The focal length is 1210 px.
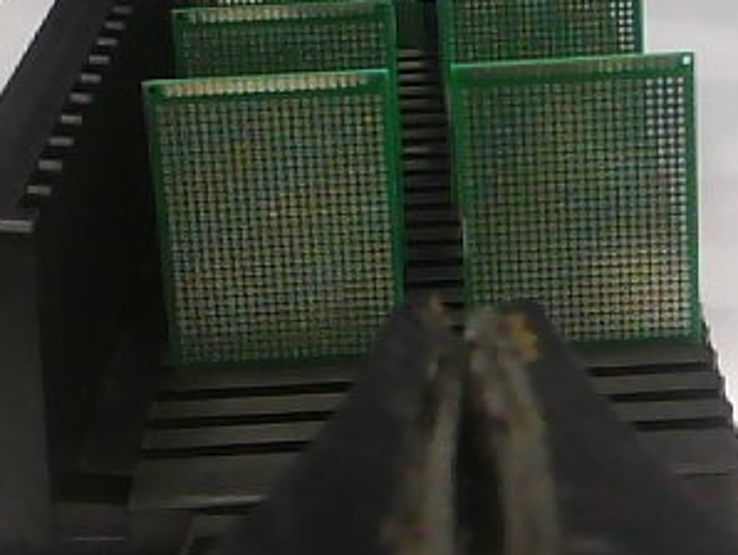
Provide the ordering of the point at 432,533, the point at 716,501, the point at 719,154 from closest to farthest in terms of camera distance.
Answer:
the point at 432,533 < the point at 716,501 < the point at 719,154

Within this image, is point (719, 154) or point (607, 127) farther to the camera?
point (719, 154)

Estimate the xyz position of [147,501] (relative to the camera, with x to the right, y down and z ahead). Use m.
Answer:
(-0.049, 0.049, 0.286)

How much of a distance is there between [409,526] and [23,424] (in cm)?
20.8

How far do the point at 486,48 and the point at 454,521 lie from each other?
26.8 cm

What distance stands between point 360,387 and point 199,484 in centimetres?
19.0

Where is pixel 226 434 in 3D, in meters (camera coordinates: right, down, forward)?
(-0.033, 0.037, 0.301)

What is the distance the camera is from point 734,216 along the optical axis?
0.415 m

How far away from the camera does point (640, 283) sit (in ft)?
1.020

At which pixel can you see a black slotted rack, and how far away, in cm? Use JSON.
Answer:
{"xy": [13, 286], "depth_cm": 25.3}

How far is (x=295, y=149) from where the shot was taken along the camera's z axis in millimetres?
300

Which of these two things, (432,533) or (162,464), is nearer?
(432,533)

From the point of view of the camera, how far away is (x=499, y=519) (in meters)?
0.101

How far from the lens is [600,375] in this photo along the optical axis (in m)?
0.308

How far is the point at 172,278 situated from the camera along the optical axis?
0.312m

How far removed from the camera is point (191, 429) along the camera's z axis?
30.4 cm

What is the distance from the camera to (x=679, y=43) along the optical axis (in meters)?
0.515
